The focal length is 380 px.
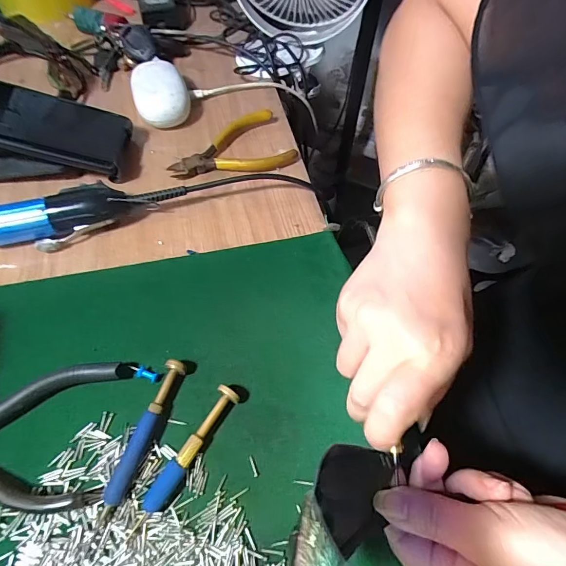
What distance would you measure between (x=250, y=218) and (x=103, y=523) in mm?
242

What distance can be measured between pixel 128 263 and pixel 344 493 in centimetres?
23.2

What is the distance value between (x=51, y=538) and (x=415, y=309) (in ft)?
0.768

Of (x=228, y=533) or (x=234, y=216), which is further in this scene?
(x=234, y=216)

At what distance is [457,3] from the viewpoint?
25.0cm

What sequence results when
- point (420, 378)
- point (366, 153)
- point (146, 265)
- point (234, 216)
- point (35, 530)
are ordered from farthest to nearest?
point (366, 153)
point (234, 216)
point (146, 265)
point (35, 530)
point (420, 378)

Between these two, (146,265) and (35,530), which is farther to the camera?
(146,265)

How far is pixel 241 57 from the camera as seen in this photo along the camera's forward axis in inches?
18.19

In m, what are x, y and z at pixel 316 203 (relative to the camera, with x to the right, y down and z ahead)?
(0.030, -0.072, 0.347)

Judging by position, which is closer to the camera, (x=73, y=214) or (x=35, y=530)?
(x=35, y=530)

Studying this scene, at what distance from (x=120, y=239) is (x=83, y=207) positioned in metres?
0.037

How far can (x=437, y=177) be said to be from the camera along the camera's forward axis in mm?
225

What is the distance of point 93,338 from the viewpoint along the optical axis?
27.7 cm

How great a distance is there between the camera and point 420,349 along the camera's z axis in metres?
0.183

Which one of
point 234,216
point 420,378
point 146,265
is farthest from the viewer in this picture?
point 234,216

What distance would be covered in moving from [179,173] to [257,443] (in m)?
0.253

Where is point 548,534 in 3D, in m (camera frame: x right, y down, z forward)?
(0.111, 0.105, 0.161)

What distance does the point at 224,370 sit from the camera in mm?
264

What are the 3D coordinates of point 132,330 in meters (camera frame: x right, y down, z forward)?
(-0.109, 0.034, 0.278)

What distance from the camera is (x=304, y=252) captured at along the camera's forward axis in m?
0.317

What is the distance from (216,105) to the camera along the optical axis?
432 mm

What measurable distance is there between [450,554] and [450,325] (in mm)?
108

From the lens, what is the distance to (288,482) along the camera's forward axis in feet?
0.751
